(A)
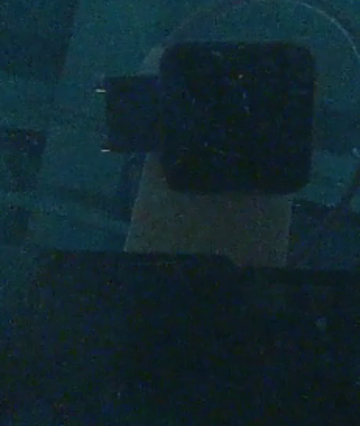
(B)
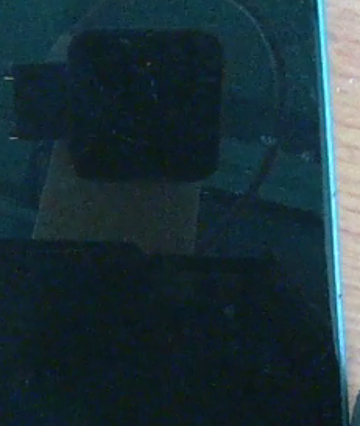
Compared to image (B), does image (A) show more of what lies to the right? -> No.
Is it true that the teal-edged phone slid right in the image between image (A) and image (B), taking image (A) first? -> No.
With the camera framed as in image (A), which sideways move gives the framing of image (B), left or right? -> Right.
